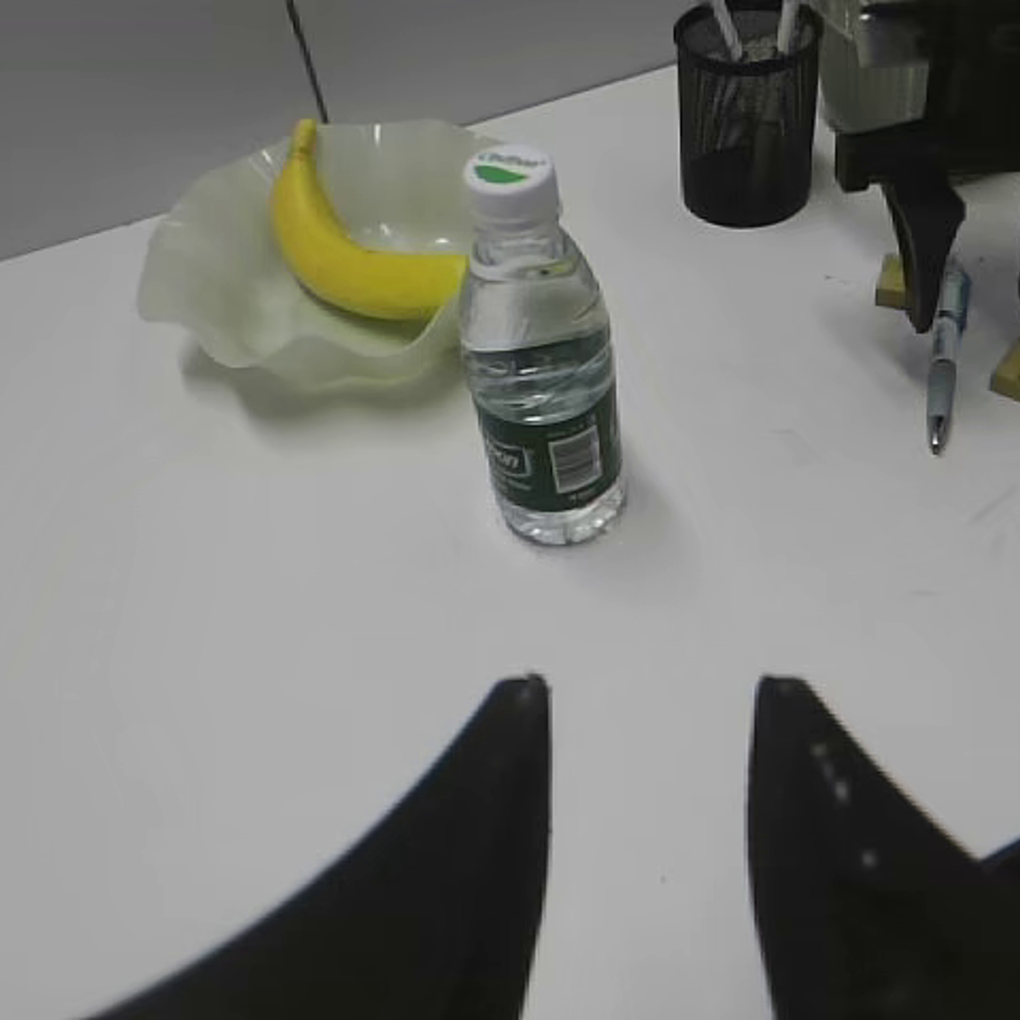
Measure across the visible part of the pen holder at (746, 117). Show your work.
Real size ≈ 7.5 cm
Opposite edges: (678, 114), (814, 114)
Size in pixels = 814 − 678 = 136 px
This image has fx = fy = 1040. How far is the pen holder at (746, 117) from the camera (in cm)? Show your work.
Distance from the camera = focal length × real size / size in pixels = 1040 × 7.5 / 136 = 57.4 cm
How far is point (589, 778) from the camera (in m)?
0.380
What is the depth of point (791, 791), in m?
0.094
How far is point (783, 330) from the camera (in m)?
0.544
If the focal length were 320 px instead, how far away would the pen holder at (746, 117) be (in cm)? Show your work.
Distance from the camera = focal length × real size / size in pixels = 320 × 7.5 / 136 = 17.6 cm
